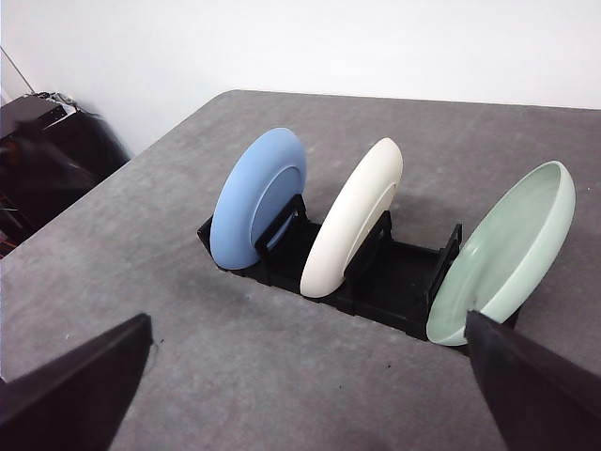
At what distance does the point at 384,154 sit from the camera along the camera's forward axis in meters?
0.41

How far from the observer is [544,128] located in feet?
2.17

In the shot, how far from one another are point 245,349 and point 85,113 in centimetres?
155.7

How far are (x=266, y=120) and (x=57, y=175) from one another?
1.05 metres

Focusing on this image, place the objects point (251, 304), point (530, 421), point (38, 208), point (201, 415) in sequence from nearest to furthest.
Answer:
point (530, 421), point (201, 415), point (251, 304), point (38, 208)

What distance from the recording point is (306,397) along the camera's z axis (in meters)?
0.45

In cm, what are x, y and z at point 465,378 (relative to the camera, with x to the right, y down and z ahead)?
(15.4, 15.2, 42.1)

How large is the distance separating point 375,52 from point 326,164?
0.817 feet

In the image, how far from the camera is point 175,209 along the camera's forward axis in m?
0.78

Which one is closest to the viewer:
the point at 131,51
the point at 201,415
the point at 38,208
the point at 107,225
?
the point at 201,415

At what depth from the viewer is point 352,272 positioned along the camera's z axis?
0.48 meters

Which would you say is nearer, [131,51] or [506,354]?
[506,354]

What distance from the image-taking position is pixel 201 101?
1235 millimetres

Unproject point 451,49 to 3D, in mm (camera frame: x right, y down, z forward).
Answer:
(243, -298, 727)

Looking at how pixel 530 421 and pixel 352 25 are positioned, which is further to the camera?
pixel 352 25

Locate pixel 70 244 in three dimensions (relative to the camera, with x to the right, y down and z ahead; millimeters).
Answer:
(-437, 38, 786)

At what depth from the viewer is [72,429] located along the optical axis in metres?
0.08

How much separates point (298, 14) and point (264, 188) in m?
0.52

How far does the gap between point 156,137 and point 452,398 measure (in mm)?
1406

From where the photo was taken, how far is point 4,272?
775 millimetres

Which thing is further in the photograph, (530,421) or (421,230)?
(421,230)

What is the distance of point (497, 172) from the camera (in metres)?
0.62
